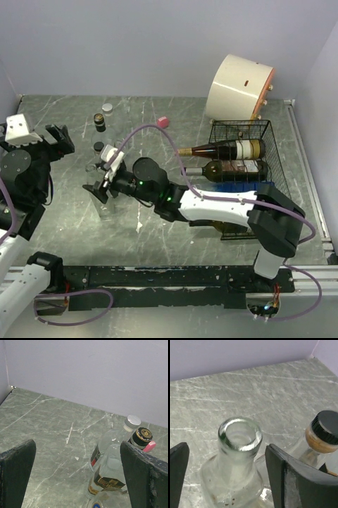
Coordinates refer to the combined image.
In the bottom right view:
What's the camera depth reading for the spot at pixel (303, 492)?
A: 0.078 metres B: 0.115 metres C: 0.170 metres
A
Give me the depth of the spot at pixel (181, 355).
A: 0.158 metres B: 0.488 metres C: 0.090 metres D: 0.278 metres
B
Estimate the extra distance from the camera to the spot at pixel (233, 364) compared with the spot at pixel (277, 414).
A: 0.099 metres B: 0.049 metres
A
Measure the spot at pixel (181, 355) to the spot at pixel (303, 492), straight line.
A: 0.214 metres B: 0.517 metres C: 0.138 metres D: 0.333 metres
B
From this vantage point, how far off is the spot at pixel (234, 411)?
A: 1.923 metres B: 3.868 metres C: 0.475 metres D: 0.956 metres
C
